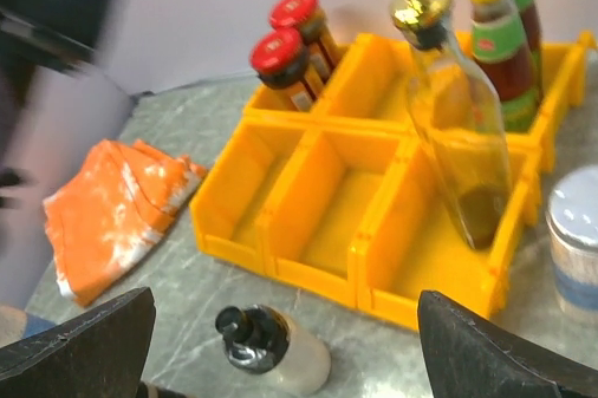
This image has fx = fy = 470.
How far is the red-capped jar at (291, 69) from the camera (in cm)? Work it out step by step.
Actual size ≈ 5.8 cm
Edge pixels: (267, 85), (309, 58)
Size in the image = √((309 - 267)² + (85 - 58)²) = 50 px
Distance from the camera = focal length × actual size / size in the image = 470 × 5.8 / 50 = 54.5 cm
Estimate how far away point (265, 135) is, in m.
0.60
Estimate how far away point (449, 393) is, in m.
0.12
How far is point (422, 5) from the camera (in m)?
0.26
